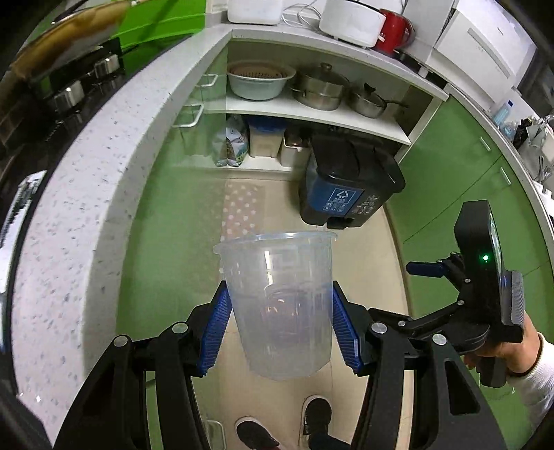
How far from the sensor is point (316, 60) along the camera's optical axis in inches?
29.69

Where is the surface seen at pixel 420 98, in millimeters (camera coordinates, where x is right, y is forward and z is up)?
(756, 777, 730)

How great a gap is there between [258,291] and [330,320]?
0.04 m

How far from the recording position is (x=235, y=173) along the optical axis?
1071 mm

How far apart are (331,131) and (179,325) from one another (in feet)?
3.27

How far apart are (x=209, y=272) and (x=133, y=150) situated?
53.1cm

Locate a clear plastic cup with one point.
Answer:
(279, 305)

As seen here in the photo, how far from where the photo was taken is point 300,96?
0.81m

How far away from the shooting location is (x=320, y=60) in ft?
2.46

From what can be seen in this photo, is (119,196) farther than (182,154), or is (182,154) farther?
(182,154)

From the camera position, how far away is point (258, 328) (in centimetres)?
9.2

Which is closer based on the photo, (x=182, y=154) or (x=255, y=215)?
(x=182, y=154)

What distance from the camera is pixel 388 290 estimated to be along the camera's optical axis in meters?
0.94

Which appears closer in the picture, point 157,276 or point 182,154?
point 157,276

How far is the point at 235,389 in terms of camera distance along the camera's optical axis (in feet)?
2.13

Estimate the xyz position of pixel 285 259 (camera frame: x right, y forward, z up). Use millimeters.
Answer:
(3, 89, -10)

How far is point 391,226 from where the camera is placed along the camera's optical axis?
1.12 m

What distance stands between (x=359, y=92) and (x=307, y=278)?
1.09 meters
